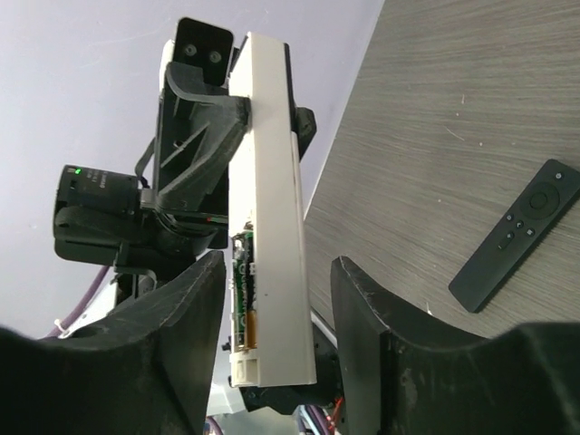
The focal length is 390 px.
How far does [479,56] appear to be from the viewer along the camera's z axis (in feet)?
1.447

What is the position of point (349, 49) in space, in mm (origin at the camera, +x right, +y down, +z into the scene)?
(104, -297, 691)

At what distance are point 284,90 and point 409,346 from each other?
0.137m

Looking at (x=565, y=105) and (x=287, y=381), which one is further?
(x=565, y=105)

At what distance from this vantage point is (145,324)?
0.078 meters

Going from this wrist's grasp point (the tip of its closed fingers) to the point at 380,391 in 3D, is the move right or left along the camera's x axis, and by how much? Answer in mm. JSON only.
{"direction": "right", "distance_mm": 23}

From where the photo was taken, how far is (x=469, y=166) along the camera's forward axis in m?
0.418

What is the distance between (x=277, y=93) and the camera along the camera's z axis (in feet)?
0.560

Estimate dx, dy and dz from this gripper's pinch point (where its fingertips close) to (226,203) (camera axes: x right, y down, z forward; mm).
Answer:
(-32, -25, 76)

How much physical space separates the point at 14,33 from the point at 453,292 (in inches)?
25.29

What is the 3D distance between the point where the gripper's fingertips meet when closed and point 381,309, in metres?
0.065

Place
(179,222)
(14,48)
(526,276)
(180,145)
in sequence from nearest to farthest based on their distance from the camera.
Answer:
(180,145) → (179,222) → (526,276) → (14,48)

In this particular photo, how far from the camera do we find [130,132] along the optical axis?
617 mm

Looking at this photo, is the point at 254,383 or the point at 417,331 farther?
the point at 254,383

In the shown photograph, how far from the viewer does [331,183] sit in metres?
0.646

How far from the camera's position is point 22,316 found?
25.15 inches

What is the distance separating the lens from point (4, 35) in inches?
20.55

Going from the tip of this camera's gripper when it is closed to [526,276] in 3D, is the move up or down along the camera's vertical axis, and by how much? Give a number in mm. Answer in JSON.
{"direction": "down", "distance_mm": 34}

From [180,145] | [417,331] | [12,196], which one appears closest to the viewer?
[417,331]

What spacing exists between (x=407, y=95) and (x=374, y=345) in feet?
1.680

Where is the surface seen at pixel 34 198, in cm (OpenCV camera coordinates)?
(-39.3, -3.0, 59.4)

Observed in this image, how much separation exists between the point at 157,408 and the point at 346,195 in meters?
0.544

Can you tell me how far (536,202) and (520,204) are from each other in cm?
1.3

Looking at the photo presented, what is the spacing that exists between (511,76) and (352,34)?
36.1cm

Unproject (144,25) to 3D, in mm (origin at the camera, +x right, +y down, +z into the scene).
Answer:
(-218, -287, 580)

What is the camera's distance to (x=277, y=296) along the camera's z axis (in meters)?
0.136

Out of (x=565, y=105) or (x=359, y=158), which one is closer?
(x=565, y=105)
